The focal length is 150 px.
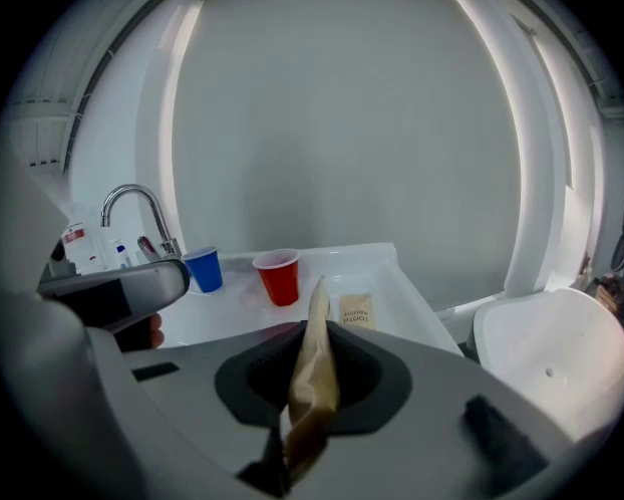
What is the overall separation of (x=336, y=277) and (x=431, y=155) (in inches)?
19.01

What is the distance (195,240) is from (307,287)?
56.7 centimetres

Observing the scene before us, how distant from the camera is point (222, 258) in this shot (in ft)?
1.11

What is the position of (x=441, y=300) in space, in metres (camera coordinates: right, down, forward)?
(0.532, 0.211, 0.490)

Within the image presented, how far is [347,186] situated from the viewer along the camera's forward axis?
419 mm

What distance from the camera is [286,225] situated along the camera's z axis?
47.9 centimetres

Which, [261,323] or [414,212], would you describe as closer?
[261,323]

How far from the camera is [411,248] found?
45.1 centimetres

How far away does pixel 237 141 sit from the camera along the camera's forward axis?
0.41 meters

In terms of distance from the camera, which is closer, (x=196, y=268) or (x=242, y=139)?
(x=196, y=268)

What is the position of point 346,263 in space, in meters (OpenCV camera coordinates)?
(0.068, 0.027, 0.292)

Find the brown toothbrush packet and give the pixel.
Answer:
[312, 386]

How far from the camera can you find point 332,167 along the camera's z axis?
406 mm

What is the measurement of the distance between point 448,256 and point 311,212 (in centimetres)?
52.3

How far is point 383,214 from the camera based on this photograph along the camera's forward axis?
43.2cm

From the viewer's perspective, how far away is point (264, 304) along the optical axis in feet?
0.81

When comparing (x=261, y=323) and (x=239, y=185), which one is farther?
(x=239, y=185)

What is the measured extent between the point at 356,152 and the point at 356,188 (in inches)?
4.23
